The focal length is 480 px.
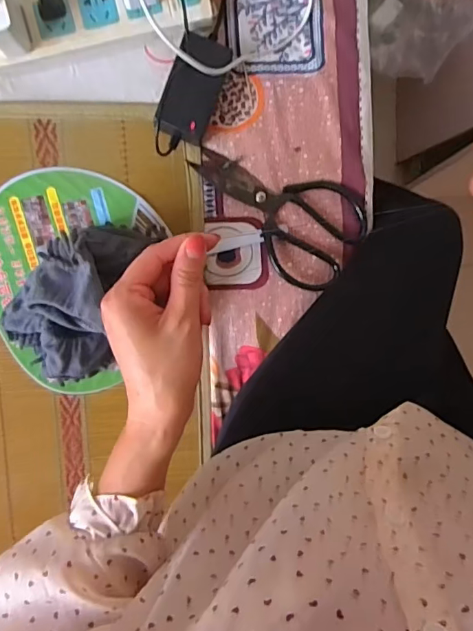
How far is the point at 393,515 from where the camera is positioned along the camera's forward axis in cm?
27.0

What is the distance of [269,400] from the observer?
489 millimetres

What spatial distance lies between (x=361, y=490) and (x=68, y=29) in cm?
46.6

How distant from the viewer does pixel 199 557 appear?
10.68 inches

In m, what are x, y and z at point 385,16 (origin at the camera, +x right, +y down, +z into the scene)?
(0.245, -0.495, 0.834)

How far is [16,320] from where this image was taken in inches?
17.89

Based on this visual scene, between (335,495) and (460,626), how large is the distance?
0.088 m

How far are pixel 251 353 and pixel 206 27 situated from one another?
0.327 m

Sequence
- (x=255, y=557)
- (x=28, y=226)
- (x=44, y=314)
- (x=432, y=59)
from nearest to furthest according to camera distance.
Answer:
(x=255, y=557)
(x=44, y=314)
(x=28, y=226)
(x=432, y=59)

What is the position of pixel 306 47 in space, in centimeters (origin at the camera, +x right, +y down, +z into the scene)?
(7.0, -27.0, 50.2)

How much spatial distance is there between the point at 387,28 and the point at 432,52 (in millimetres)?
103

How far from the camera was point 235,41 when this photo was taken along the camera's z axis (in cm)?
49.5

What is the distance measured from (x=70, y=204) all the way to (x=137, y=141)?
9.4 cm

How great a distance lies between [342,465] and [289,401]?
0.637 feet

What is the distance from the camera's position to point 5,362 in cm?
50.3

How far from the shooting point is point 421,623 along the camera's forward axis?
0.201 metres

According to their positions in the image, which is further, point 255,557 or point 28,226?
point 28,226

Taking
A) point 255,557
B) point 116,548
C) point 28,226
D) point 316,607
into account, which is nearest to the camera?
point 316,607

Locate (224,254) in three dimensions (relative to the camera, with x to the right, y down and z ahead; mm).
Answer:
(-14, -64, 519)

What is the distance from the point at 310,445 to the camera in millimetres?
363

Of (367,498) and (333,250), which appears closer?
(367,498)

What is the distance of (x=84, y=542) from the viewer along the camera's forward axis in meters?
0.277

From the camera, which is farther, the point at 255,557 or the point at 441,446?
the point at 441,446
